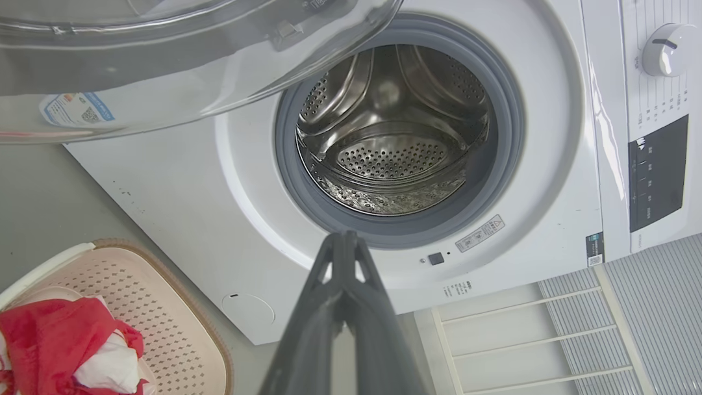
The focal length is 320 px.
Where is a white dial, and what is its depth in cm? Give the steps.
Pixel: (670, 45)
Edge pixels: (668, 76), (670, 23)
Apparent size = sqrt((670 - 668)**2 + (76 - 23)**2) = 53 px
Real size ~ 5.5 cm
Distance from the camera = focal length * real size / apparent size = 320 * 5.5 / 53 = 33.2 cm
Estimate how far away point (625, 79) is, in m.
0.36
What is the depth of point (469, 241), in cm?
52.4
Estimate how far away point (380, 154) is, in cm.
82.6
